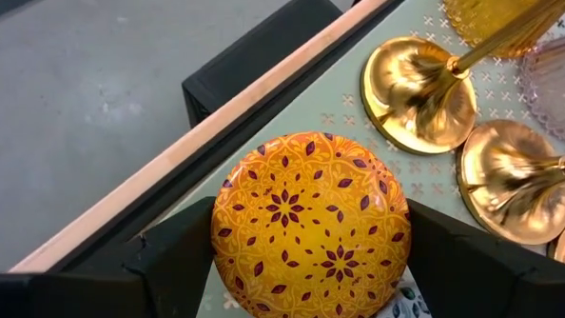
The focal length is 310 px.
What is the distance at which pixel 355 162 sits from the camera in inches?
3.69

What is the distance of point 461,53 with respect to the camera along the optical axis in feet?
0.585

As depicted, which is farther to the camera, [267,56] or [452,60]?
[267,56]

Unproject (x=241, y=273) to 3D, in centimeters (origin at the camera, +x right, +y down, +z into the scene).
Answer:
(-1.2, 3.4, 9.0)

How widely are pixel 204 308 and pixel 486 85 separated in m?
0.189

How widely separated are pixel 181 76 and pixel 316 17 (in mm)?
650

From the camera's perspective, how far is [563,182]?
0.139 metres

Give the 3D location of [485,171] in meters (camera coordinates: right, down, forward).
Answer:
(0.099, 0.006, 0.151)

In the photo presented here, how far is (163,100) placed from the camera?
1.168 m

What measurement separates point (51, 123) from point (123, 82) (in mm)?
280

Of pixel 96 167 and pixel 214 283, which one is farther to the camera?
pixel 96 167

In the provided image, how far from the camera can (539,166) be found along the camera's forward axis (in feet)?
0.471

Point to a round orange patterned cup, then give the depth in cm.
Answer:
(312, 220), 9.1 cm

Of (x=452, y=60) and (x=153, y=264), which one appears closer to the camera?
(x=153, y=264)

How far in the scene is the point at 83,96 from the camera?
1114mm

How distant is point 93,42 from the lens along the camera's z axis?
3.847 feet

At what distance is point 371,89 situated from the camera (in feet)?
0.499

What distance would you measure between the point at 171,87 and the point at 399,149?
1176 millimetres
